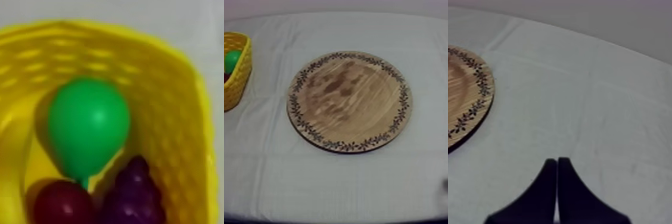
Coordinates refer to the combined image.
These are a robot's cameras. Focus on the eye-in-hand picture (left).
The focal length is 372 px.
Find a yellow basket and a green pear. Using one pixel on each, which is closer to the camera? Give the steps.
Yellow basket: at (193, 174), depth ~ 24.4 cm
Green pear: at (88, 124), depth ~ 27.3 cm
Compare the depths: 24.4 < 27.3
Closer to the camera: yellow basket
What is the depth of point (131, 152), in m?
0.306
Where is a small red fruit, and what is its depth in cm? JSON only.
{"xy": [62, 210], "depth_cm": 28.4}
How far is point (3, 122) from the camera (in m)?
0.302
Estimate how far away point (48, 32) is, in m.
0.231
